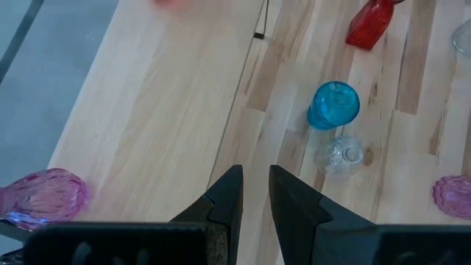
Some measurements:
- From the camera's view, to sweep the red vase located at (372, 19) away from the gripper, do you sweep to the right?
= yes
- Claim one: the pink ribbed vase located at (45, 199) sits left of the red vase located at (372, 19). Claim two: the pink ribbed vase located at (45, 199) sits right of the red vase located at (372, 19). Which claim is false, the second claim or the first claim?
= the second claim
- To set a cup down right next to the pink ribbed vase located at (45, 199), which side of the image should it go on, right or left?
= left
